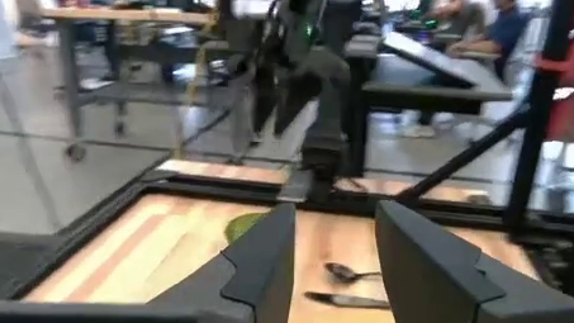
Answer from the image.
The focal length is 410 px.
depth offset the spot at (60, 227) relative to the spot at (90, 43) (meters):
-1.2
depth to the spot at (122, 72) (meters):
3.5
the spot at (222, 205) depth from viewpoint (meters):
0.8
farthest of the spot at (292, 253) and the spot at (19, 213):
spot at (19, 213)
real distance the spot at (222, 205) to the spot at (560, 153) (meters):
2.3
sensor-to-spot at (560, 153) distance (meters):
2.3
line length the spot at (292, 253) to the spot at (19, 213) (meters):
2.7
